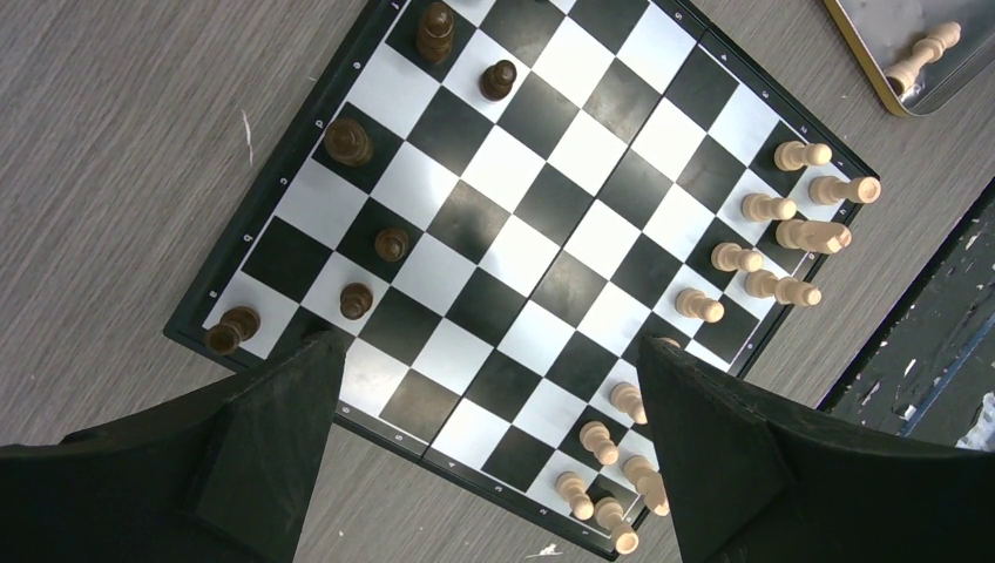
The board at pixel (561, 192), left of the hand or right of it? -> right
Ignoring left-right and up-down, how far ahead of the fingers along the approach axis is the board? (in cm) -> approx. 12.1 centimeters
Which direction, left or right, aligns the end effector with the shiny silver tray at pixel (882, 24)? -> right
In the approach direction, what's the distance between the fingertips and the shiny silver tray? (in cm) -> approx. 22.2 centimeters
